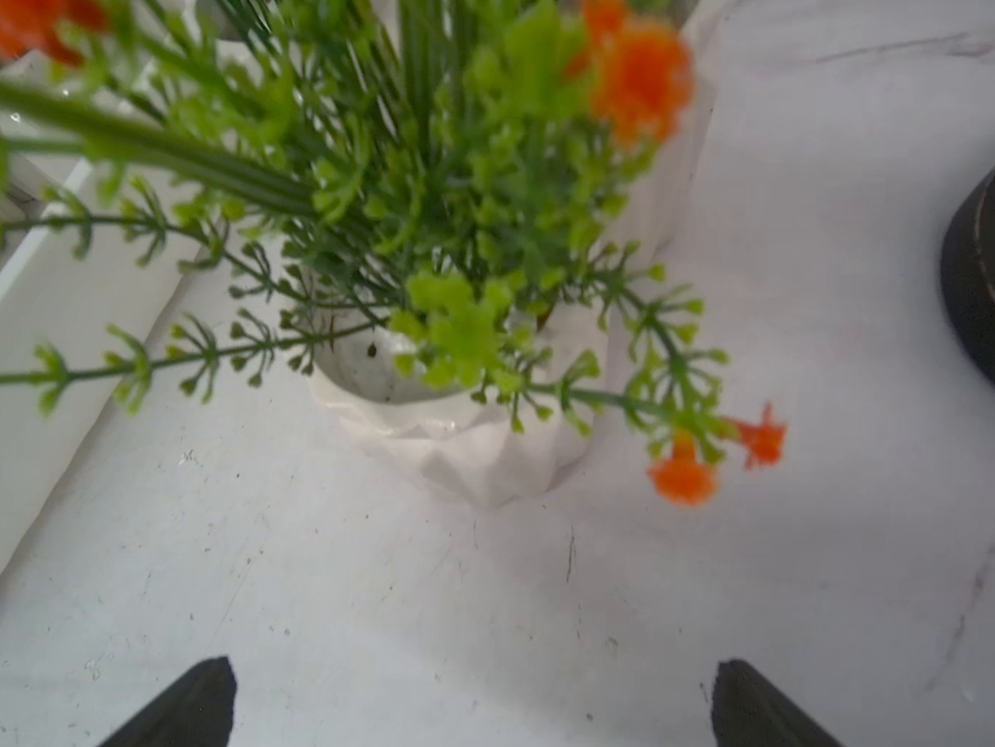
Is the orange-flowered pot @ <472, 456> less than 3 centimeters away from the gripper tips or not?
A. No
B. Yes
A.
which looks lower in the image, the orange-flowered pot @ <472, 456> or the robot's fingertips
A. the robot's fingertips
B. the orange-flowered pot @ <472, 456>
A.
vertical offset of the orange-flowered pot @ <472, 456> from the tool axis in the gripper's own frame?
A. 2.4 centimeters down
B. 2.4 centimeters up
B.
